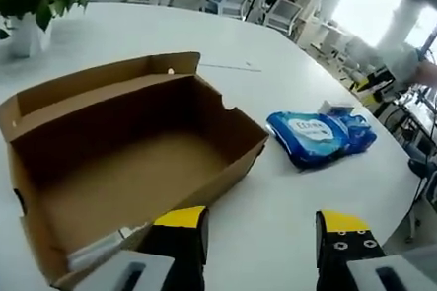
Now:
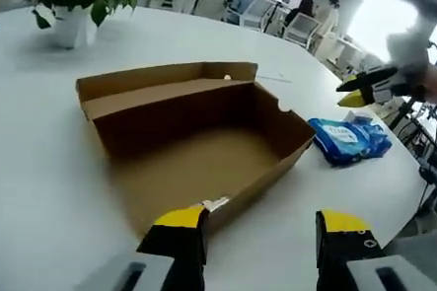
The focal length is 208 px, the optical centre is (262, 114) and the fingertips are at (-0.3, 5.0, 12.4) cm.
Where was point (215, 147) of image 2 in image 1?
[152, 157]
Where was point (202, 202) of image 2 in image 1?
[121, 229]
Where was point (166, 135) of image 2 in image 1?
[94, 148]
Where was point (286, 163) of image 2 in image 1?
[233, 172]
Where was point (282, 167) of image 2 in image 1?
[229, 177]
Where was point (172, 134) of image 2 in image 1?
[101, 146]
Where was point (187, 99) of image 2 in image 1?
[117, 101]
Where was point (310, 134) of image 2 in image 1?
[260, 136]
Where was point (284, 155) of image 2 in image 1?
[229, 163]
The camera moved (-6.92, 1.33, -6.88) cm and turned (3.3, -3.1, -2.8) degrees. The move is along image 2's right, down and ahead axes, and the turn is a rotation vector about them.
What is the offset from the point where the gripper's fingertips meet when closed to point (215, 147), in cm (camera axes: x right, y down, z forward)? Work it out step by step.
Match in image 1: (152, 157)
Lens distortion: too large to triangulate
Depth by eye ≈ 33.4 cm
Right of the camera ≈ -7.7 cm
Down from the camera ≈ 5.4 cm
Offset = (right, down, depth) - fingertips = (-7.7, 5.4, 33.4) - (-0.3, 5.0, 12.4) = (-7.4, 0.4, 21.0) cm
Between the fingers? no
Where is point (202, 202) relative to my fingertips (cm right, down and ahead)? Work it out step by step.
Match in image 1: (121, 229)
Lens distortion: too large to triangulate
Depth by eye ≈ 22.2 cm
Right of the camera ≈ -7.0 cm
Down from the camera ≈ 10.3 cm
Offset = (right, down, depth) - fingertips = (-7.0, 10.3, 22.2) - (-0.3, 5.0, 12.4) = (-6.7, 5.3, 9.8) cm
Between the fingers? no
